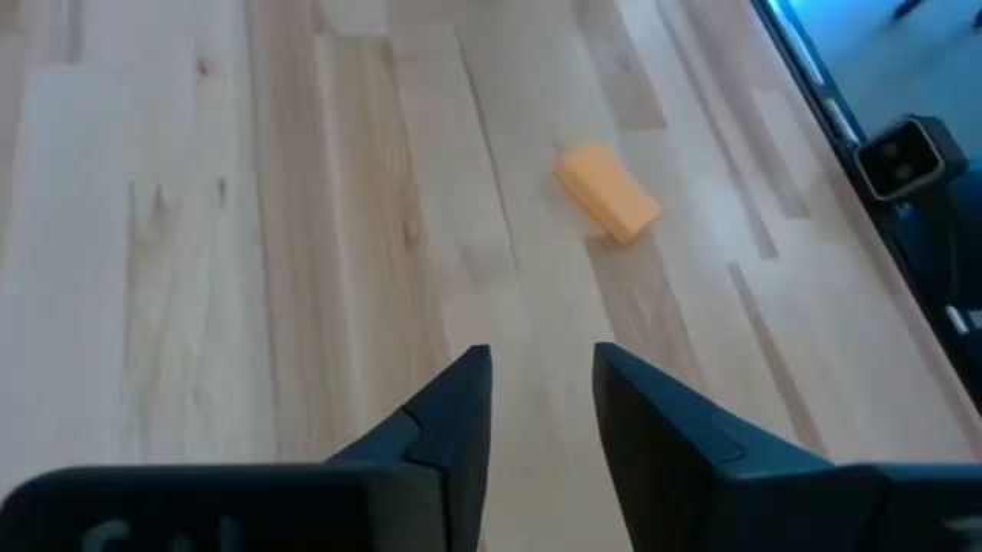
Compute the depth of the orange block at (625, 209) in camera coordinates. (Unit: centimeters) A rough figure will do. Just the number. 28
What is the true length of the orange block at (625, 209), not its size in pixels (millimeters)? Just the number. 61
